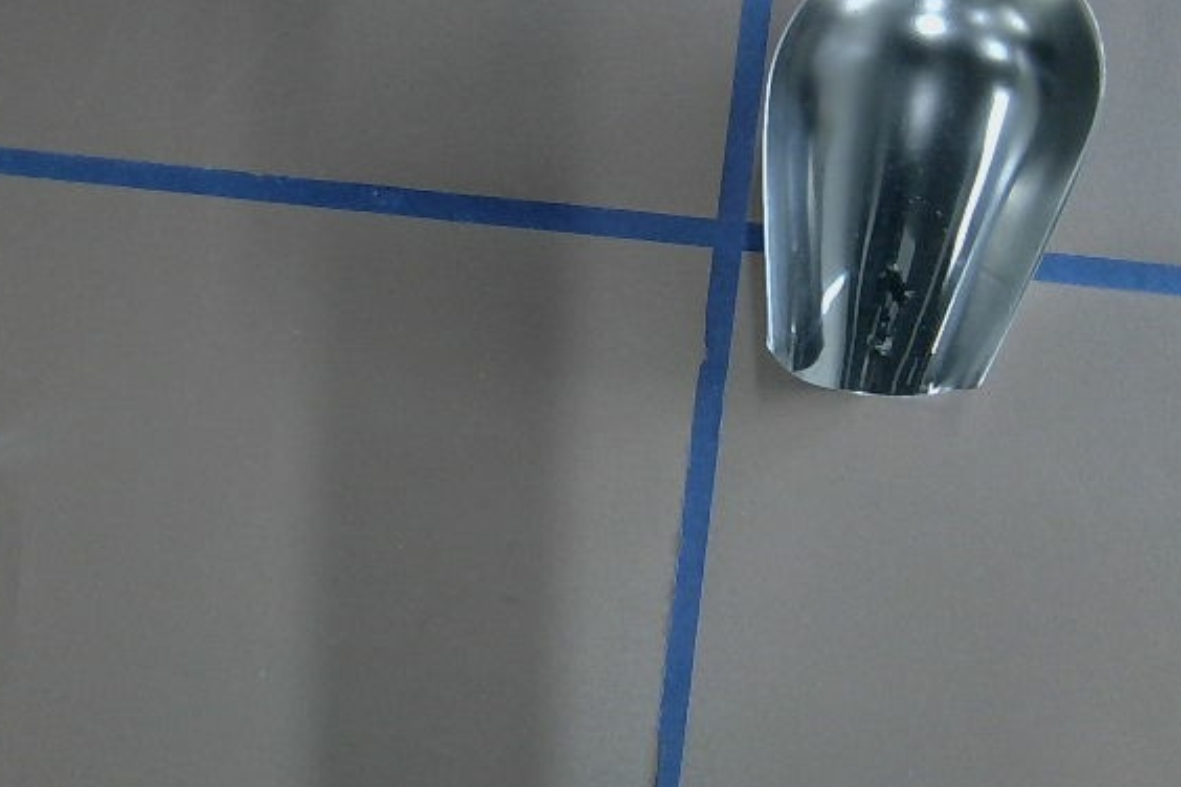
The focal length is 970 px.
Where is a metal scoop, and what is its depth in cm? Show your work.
Location: (939, 72)
Opposite edges: (779, 44), (1083, 145)
Size in pixels = sqrt((1083 - 779)^2 + (145 - 44)^2) = 320 px
Physical size: about 9.7 cm
Depth = focal length * physical size / size in pixels = 970 * 9.7 / 320 = 29.4 cm
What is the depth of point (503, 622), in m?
0.351
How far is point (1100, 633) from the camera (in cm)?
33.3
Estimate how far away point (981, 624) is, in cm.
33.6
